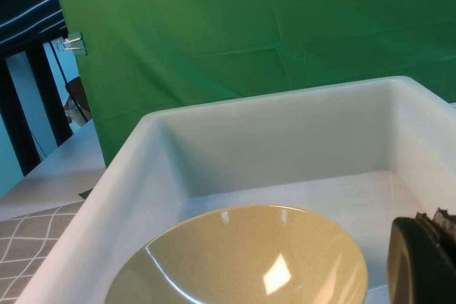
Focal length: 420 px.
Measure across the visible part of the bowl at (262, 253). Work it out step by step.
Real size: about 21.6 cm
Edges: (134, 254), (361, 254)
Size in the image = 361 - 134 = 227 px
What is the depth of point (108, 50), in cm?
67.5
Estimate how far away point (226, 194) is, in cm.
69.2
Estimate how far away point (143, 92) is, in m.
0.700
